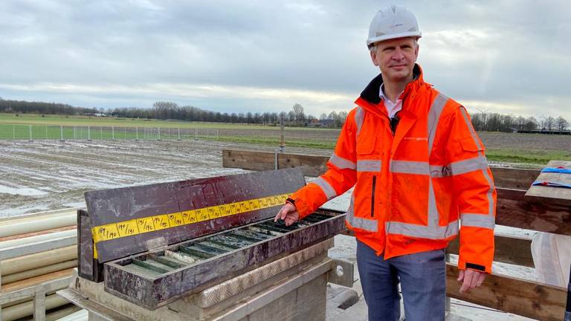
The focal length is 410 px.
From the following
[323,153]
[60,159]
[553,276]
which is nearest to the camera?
[553,276]

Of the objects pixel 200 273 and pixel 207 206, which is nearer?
pixel 200 273

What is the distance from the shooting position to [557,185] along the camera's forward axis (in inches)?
105

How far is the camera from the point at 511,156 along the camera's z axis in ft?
89.4

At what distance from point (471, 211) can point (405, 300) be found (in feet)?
2.06

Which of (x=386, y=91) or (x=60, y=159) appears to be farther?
(x=60, y=159)

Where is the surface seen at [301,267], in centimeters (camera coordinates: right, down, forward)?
(12, 80, 302)

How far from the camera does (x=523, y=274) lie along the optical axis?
17.0 feet

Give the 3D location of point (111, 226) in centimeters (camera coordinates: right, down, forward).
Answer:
(-99, 37, 231)

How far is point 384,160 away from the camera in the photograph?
87.9 inches

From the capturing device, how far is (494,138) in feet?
179

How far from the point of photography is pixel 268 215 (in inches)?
131

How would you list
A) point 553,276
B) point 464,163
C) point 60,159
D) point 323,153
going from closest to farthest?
1. point 464,163
2. point 553,276
3. point 60,159
4. point 323,153

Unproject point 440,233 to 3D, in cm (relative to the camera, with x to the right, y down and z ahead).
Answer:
(81, 38, 211)

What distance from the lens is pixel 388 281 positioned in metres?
2.36

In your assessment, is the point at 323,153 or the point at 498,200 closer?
the point at 498,200

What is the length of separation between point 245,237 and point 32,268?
236cm

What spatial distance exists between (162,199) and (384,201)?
1.39 metres

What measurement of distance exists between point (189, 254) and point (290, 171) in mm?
1554

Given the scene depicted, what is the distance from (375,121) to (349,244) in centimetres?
435

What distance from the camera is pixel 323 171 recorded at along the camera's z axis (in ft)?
15.5

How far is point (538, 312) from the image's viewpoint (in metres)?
2.85

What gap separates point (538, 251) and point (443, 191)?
4.41 ft
